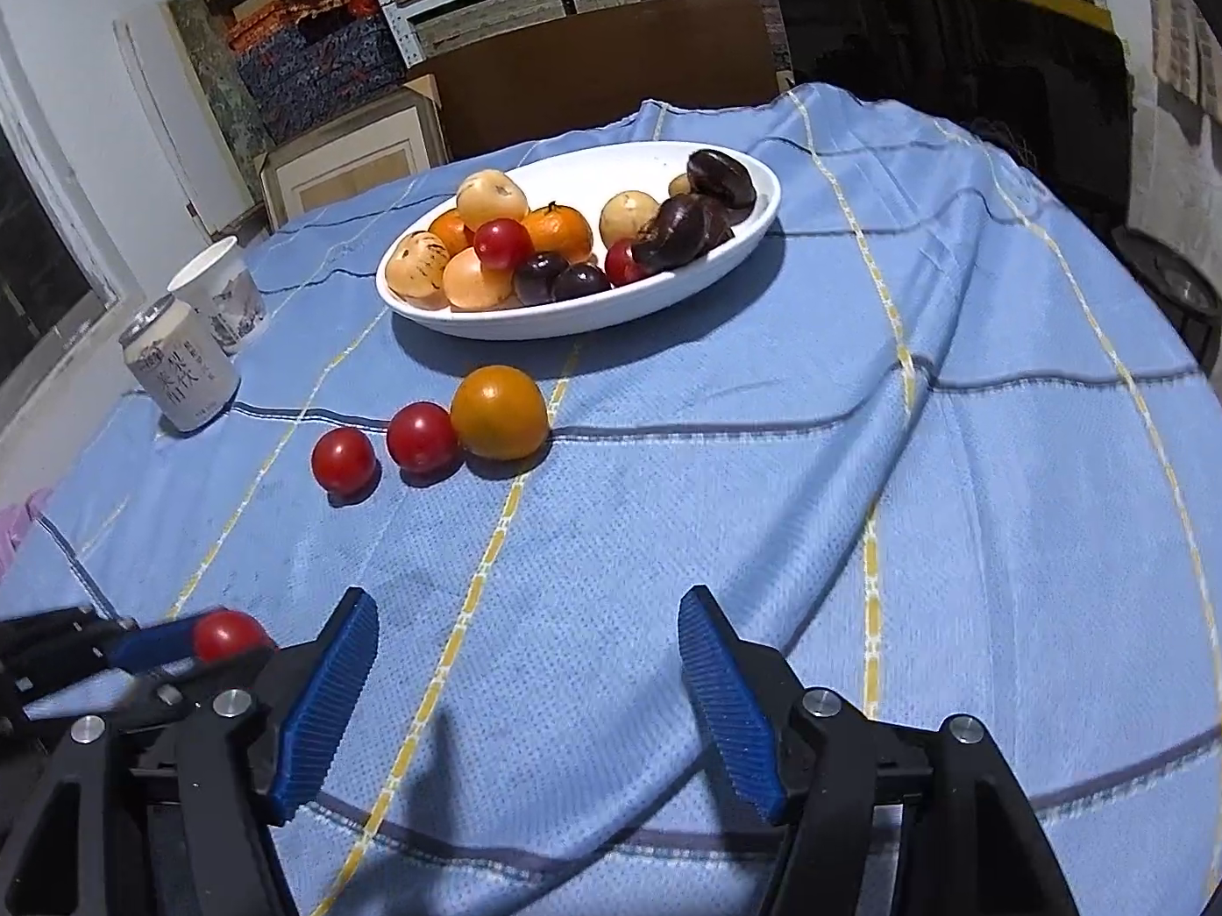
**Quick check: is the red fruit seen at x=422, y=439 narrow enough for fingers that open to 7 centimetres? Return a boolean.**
True

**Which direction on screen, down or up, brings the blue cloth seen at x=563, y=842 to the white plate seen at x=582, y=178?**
Up.

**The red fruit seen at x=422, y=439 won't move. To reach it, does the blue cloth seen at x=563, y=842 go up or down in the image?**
Up.

